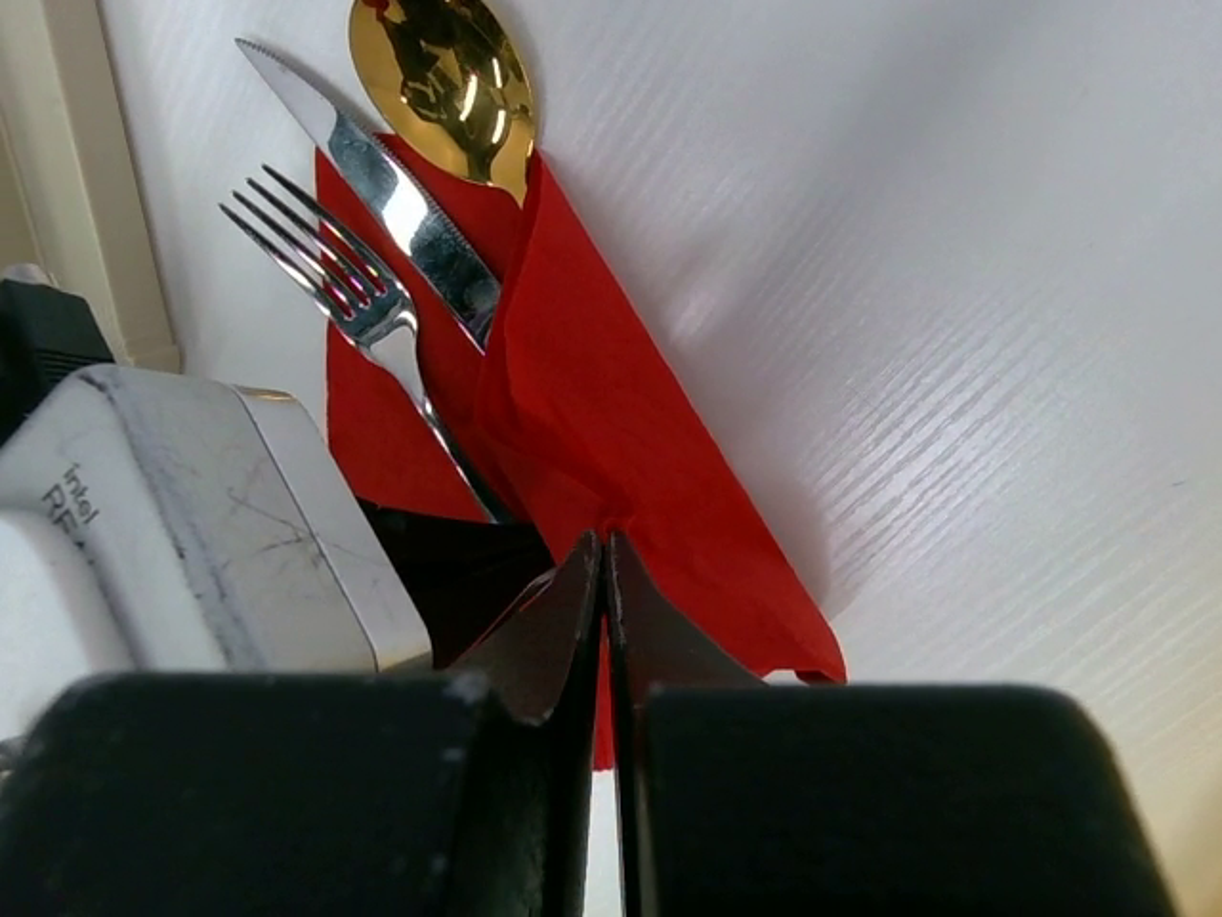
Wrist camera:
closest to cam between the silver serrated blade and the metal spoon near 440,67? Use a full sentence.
Looking at the silver serrated blade and the metal spoon near 440,67, the camera sits closer to the metal spoon.
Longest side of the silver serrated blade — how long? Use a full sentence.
The actual length of the silver serrated blade is close to 0.091 metres.
